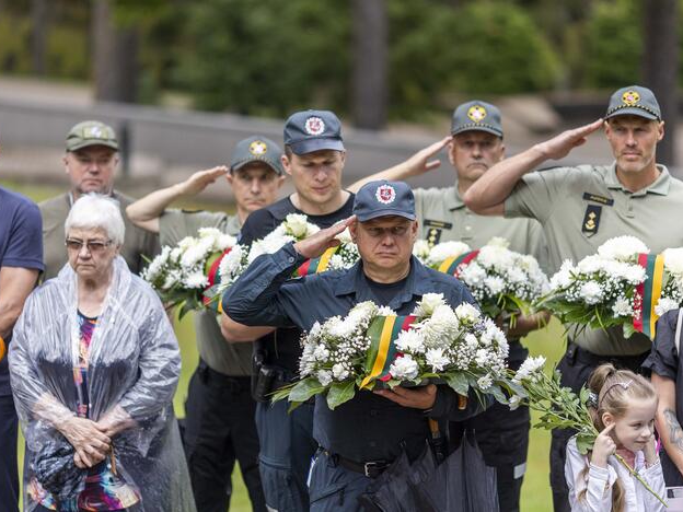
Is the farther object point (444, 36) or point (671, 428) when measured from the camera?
point (444, 36)

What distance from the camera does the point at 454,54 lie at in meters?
59.7

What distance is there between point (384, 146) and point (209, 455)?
26.0 meters

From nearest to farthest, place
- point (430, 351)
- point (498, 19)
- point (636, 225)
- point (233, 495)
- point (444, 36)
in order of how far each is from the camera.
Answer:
point (430, 351) < point (636, 225) < point (233, 495) < point (444, 36) < point (498, 19)

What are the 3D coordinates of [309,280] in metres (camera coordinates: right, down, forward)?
(-0.15, 0.12, 12.65)

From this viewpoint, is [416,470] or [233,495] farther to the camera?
[233,495]

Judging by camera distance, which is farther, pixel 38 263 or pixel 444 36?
pixel 444 36

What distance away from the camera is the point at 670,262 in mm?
13524

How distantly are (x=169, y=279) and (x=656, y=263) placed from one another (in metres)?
3.10

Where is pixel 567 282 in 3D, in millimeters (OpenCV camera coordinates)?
(1140, 135, 13534)

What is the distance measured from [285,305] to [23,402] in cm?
159

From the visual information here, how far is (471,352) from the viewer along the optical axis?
11740 mm

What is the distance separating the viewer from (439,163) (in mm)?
16357

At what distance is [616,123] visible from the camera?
47.0 feet

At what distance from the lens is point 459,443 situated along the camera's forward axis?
12.4 metres

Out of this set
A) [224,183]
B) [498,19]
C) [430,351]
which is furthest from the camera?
[498,19]

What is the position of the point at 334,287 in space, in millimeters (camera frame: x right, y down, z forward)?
(-33, 144, 12430)

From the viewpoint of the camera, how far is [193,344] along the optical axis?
95.5 ft

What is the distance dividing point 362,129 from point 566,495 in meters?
36.1

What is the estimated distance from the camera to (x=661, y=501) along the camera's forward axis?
12.2m

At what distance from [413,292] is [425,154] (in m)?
3.92

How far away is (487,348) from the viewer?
11.9 metres

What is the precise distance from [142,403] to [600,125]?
112 inches
